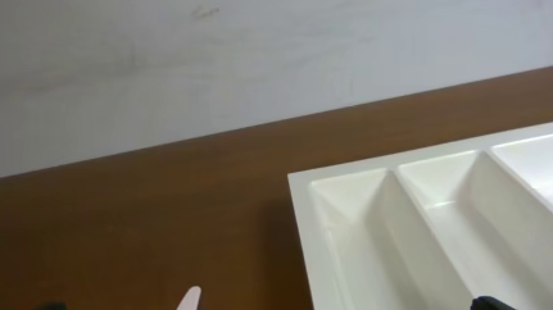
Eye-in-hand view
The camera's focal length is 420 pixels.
Could you work out the distance between the surface at (x=8, y=158) and the surface at (x=502, y=33), in millimetres?
749

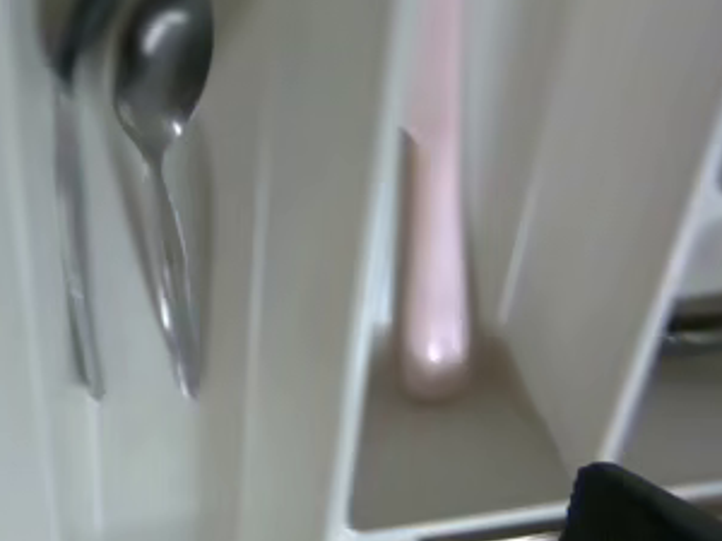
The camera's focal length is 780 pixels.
Could you work out the distance between the surface at (x=631, y=296) and the surface at (x=333, y=395), in millimetres?
82

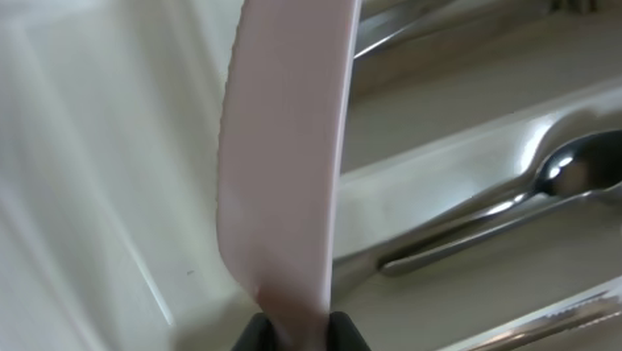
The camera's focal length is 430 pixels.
Could you work out the distance between the surface at (x=430, y=143) and the surface at (x=588, y=198), in millimetres?
126

